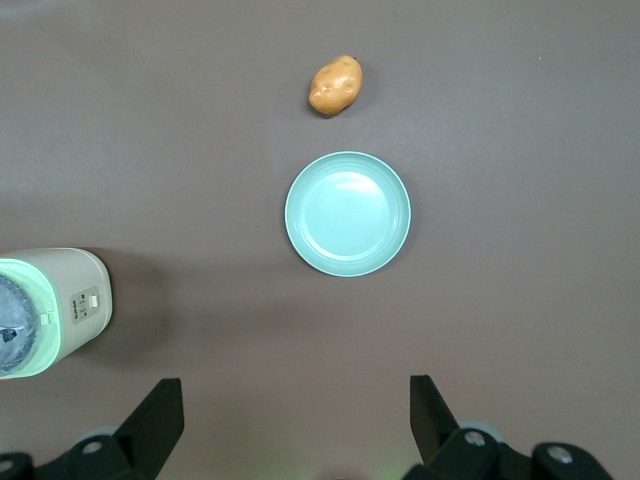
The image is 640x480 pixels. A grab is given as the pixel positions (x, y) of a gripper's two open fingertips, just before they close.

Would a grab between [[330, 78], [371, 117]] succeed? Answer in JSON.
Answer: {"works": false, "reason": "finger_hits_object"}

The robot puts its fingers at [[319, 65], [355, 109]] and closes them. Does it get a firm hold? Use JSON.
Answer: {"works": true}

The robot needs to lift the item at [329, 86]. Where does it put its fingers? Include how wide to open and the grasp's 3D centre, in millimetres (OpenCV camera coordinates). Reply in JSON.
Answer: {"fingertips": [[320, 64], [351, 112]], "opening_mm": 86, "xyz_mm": [18, -234, 591]}

